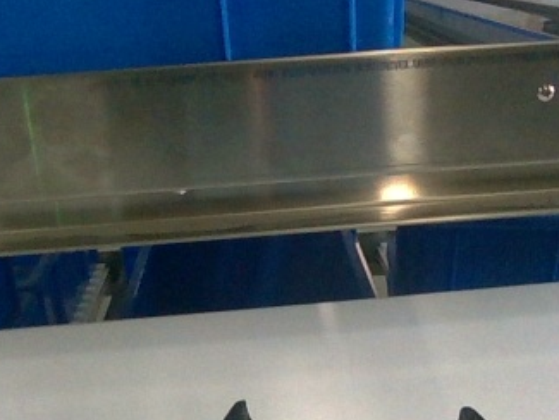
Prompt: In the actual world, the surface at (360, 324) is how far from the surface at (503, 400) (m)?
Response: 0.110 meters.

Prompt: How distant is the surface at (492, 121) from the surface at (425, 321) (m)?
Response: 0.150 meters.

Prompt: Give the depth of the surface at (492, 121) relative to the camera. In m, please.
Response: 0.399 meters.

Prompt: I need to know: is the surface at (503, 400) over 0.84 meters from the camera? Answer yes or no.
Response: No.

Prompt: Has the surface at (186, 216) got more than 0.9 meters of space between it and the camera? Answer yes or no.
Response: No.

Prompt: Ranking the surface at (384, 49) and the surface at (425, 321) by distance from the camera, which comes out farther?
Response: The surface at (425, 321).

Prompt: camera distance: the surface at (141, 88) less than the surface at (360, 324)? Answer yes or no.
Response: Yes.

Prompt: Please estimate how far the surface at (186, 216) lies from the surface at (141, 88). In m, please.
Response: 0.081 meters.

